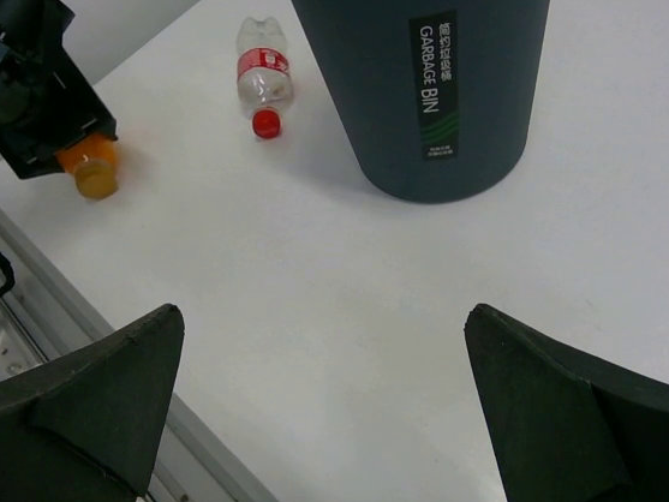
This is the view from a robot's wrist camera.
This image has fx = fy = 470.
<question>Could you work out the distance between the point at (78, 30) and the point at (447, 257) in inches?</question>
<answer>approximately 25.5 inches</answer>
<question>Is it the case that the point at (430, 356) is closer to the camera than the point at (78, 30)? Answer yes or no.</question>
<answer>yes</answer>
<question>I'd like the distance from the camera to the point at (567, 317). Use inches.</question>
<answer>approximately 12.7 inches</answer>
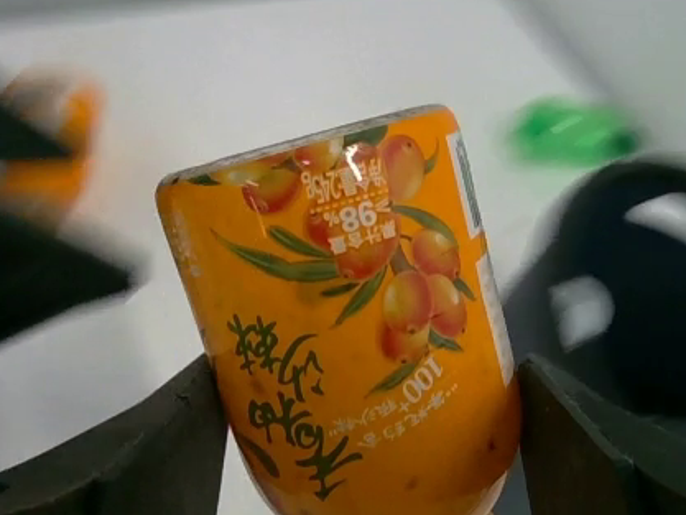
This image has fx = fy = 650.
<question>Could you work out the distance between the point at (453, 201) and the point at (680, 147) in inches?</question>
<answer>approximately 26.9 inches</answer>
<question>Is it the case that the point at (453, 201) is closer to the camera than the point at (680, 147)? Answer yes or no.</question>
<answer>yes</answer>
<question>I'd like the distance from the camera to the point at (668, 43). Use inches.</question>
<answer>approximately 26.4 inches</answer>
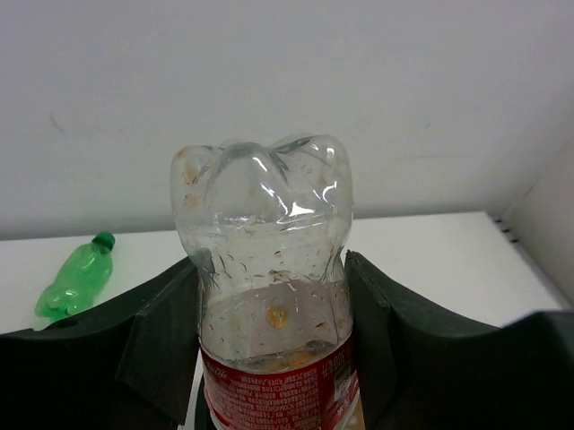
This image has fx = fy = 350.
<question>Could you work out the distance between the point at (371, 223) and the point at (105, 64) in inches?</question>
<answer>approximately 20.8 inches</answer>
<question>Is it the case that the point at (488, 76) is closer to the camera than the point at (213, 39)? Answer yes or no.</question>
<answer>no</answer>
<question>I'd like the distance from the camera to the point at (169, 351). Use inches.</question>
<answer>approximately 3.7 inches</answer>
